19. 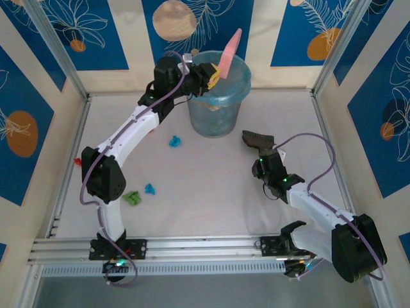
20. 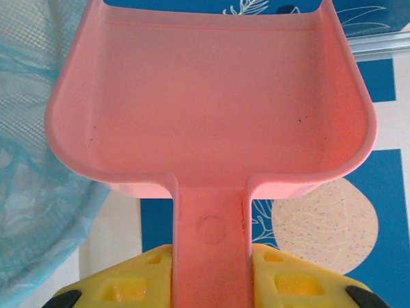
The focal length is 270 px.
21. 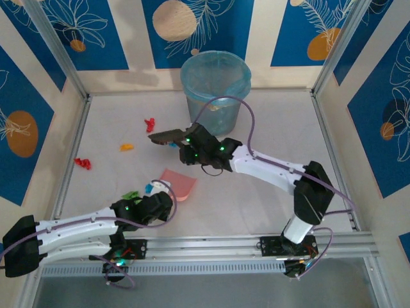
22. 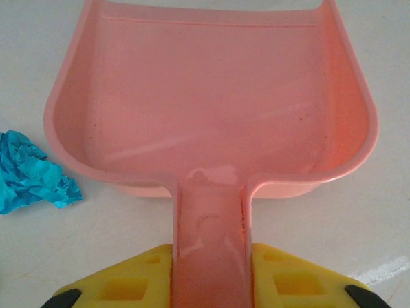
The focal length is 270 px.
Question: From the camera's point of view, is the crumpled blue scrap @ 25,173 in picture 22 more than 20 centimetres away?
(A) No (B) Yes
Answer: A

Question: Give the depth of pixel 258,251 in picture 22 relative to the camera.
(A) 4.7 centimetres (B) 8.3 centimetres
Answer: B

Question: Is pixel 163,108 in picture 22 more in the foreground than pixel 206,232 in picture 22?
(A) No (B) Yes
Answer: A

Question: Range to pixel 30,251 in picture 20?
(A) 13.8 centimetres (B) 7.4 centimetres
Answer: A

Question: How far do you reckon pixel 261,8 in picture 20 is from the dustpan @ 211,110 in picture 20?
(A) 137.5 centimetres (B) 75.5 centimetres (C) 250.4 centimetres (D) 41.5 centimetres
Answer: D

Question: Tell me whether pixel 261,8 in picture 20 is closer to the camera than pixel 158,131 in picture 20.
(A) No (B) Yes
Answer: A

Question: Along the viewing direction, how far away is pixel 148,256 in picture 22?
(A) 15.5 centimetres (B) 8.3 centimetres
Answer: B

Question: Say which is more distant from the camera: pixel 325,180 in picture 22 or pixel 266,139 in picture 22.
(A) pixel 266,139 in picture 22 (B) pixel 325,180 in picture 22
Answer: A

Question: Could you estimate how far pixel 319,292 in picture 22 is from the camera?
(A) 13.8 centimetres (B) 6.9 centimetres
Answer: B

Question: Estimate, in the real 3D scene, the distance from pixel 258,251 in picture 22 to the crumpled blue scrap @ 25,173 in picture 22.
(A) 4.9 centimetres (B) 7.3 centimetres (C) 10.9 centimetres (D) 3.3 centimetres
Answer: C

